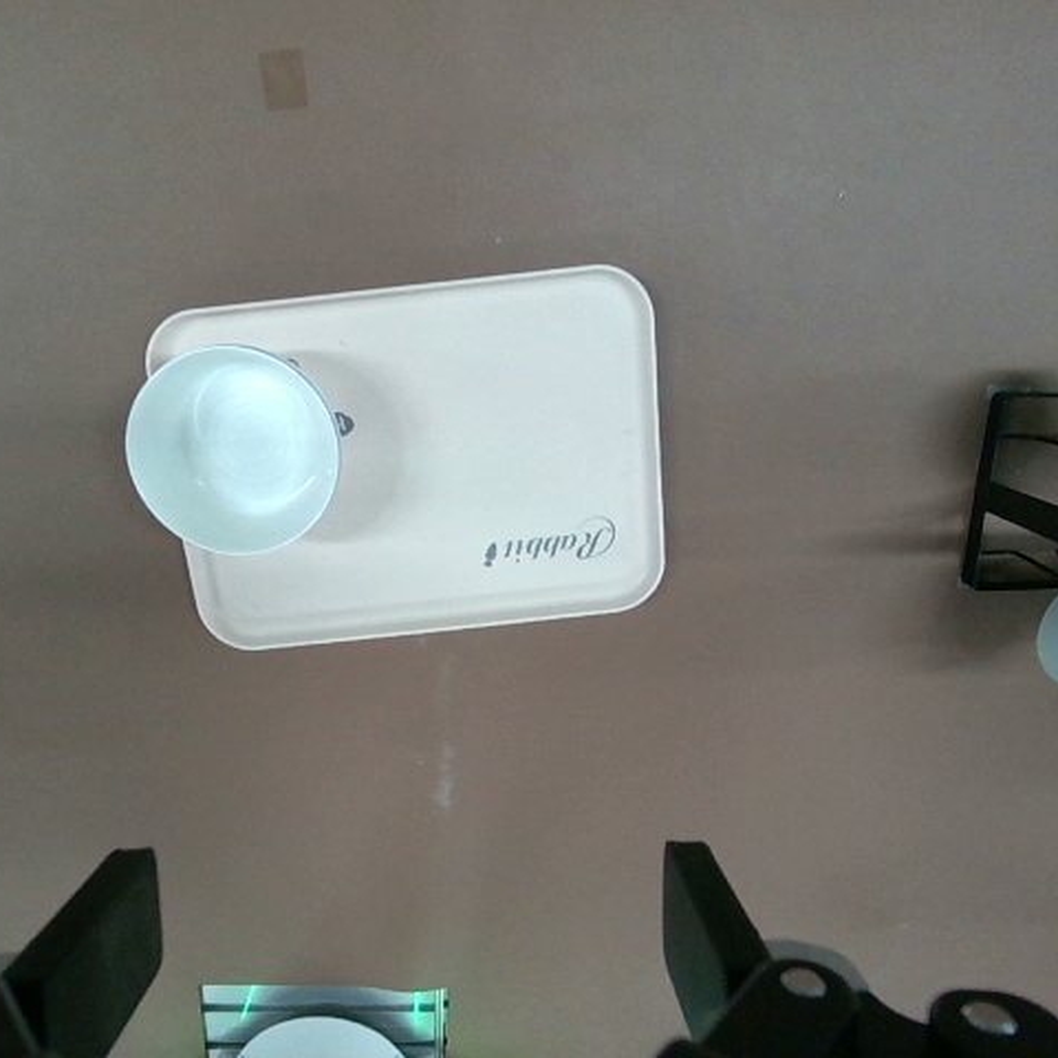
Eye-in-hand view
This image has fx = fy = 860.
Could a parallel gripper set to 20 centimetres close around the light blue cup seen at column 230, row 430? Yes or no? yes
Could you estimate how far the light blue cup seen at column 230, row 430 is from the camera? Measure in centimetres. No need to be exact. about 52 centimetres
